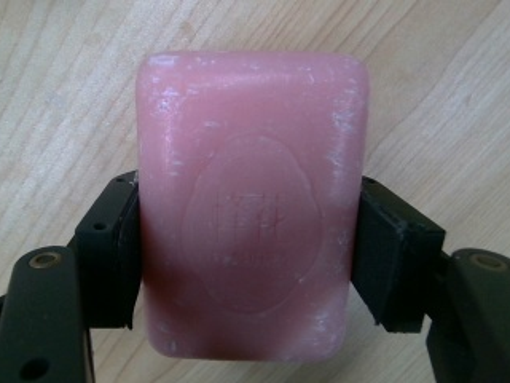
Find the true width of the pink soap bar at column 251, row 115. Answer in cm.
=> Side to side, the width of the pink soap bar at column 251, row 115 is about 4.7 centimetres.
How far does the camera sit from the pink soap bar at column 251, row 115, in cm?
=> The pink soap bar at column 251, row 115 has a depth from the camera of 6.9 centimetres.
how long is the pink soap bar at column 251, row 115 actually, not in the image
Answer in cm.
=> Tip to tip, the pink soap bar at column 251, row 115 measures about 6.8 centimetres.
